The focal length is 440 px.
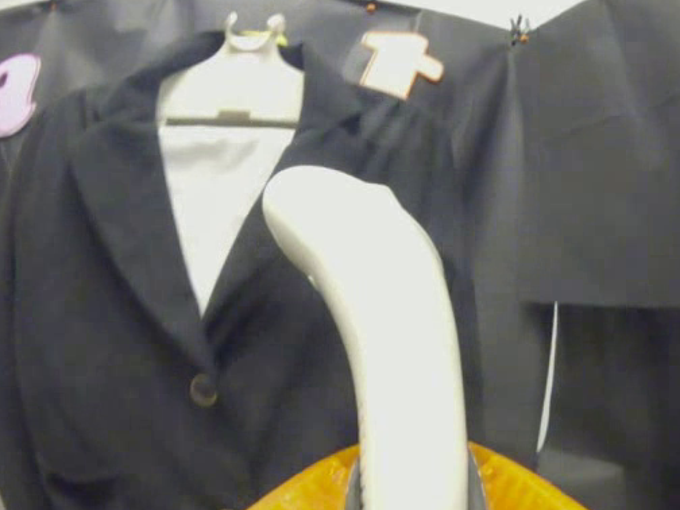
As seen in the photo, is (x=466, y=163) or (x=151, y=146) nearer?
(x=151, y=146)

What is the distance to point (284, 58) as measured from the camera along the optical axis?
386 mm

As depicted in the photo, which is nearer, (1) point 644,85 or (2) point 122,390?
(2) point 122,390

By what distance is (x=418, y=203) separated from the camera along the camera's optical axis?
36.0 centimetres

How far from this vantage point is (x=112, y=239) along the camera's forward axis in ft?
0.98

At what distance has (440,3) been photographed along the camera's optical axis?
37.80 inches

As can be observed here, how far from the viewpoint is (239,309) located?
31.1 cm

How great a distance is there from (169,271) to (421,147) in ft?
0.81

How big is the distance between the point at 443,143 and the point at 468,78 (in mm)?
702

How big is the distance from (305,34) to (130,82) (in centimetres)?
67.0

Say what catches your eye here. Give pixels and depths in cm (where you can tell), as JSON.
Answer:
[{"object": "white hanger", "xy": [255, 39]}, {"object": "dark jacket", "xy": [140, 323], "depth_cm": 29.4}]

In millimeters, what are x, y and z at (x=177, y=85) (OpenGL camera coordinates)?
(-159, 179, -356)

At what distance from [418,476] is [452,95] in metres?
1.02

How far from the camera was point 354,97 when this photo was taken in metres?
0.37

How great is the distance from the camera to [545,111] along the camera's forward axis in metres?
0.81

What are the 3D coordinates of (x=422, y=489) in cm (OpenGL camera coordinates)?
(1.7, -6.5, -8.9)

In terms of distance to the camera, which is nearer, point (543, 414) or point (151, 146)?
point (151, 146)

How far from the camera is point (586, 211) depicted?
68.6cm
